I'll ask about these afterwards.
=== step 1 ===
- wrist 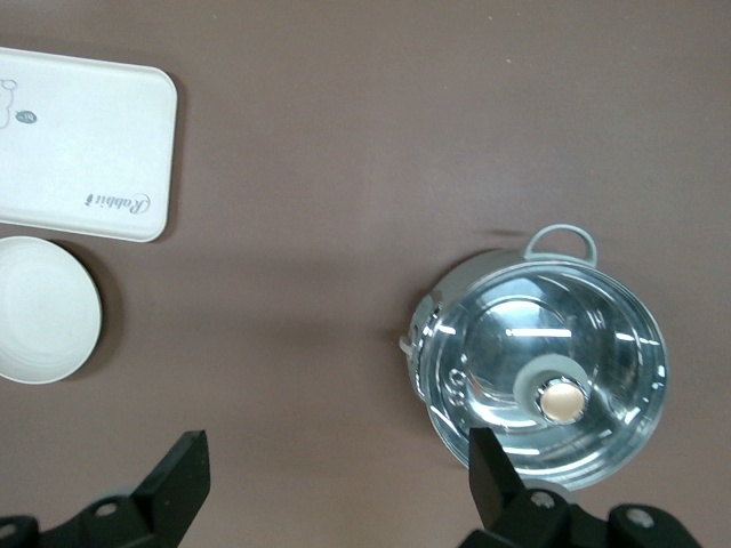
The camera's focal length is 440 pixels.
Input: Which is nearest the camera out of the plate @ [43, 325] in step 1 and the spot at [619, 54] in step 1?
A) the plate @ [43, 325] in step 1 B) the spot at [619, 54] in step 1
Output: B
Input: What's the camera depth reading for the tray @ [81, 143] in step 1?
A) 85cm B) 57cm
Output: B
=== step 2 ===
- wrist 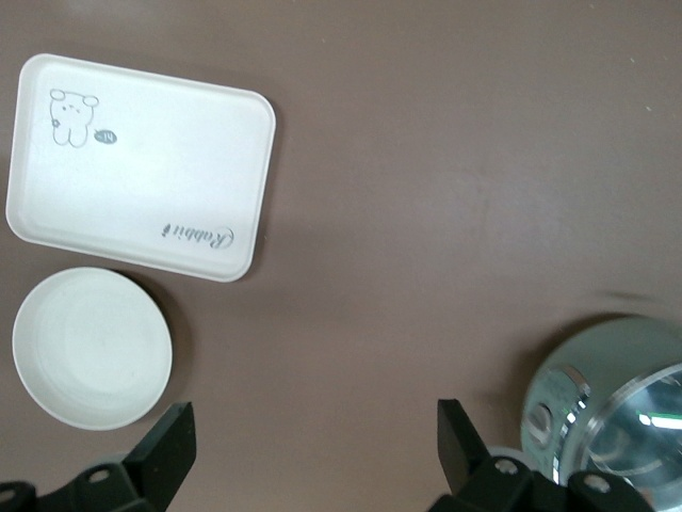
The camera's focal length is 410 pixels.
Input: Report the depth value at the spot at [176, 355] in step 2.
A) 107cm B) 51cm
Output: B
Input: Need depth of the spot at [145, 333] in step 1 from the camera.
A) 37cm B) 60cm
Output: B
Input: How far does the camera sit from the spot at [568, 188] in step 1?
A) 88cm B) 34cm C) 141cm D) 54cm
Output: D
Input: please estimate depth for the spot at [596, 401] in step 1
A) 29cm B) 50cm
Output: B
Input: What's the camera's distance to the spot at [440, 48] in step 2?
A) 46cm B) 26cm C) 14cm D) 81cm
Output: A
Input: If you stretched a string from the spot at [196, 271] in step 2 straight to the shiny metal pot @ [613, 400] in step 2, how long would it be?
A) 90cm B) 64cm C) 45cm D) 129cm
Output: C
